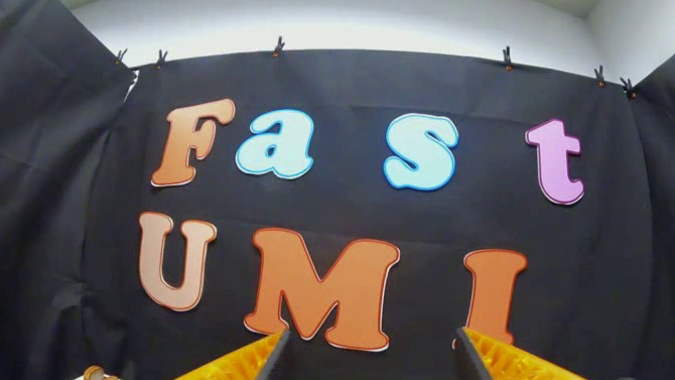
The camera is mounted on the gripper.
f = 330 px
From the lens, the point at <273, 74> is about 39 inches away.
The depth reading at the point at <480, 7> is 67 inches.
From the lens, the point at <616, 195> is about 26 inches away.
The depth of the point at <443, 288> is 27 inches.
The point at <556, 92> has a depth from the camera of 31 inches.
